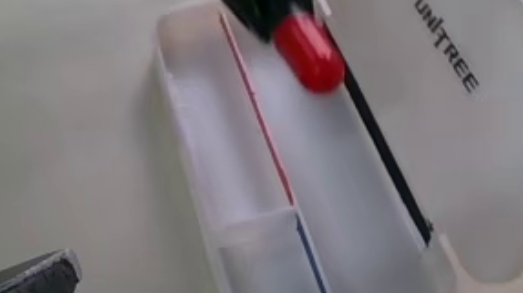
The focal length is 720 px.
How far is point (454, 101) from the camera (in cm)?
26.4
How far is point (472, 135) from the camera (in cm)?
25.5
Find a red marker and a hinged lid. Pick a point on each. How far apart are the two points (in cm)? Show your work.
Red marker: pixel (303, 40), depth ≈ 26.6 cm
Hinged lid: pixel (485, 99), depth ≈ 24.8 cm
Gap in the image plane ≈ 6.6 cm
Depth gap = 26.6 − 24.8 = 1.8 cm
Distance = √(gap in the image plane² + depth gap²) = √(6.6² + 1.8²) = 6.8 cm
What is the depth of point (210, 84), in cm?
33.9
